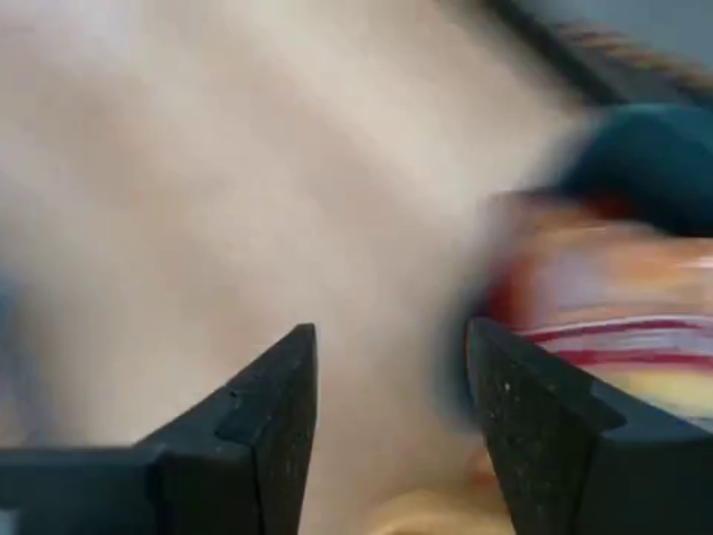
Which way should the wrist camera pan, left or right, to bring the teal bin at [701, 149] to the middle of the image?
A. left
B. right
B. right
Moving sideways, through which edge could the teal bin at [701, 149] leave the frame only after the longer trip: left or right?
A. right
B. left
B. left
